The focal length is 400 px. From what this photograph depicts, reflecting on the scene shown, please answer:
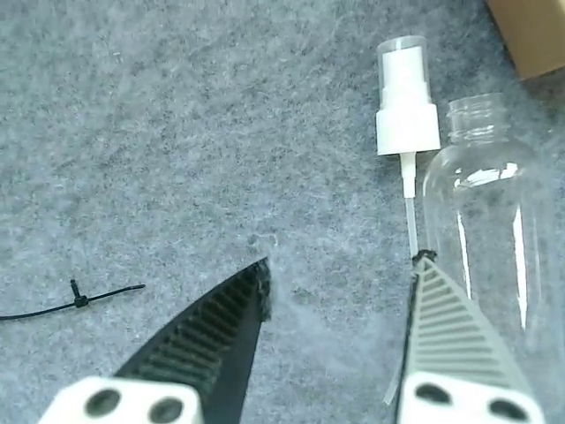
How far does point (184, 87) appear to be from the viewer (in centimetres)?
17.2

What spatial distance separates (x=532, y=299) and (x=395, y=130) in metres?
0.093

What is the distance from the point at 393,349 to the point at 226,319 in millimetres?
102

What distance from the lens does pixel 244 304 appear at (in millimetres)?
112

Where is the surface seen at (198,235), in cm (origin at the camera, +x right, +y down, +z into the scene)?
(-3.8, 1.1, 18.2)

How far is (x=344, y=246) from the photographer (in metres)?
0.173

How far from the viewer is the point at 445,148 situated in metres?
0.161

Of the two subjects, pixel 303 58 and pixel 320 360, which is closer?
pixel 303 58

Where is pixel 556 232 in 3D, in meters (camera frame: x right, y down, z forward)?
(0.110, 0.009, 0.160)

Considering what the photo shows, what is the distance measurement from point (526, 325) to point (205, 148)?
15.6 centimetres

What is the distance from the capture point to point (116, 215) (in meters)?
0.187

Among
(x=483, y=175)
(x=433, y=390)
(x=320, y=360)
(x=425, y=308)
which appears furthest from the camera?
(x=320, y=360)

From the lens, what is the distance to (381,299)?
174 mm

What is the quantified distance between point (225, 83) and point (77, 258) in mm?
110

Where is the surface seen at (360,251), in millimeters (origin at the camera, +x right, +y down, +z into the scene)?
(34, 17, 172)

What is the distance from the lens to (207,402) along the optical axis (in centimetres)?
7.8

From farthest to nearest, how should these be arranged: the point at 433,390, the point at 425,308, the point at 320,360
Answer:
the point at 320,360
the point at 425,308
the point at 433,390

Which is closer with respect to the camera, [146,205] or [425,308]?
[425,308]

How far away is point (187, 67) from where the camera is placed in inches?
6.71

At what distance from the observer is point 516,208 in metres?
0.161

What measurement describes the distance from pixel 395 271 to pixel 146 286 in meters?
0.115

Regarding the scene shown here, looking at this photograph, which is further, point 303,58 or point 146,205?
point 146,205

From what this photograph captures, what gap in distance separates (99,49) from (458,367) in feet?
0.594
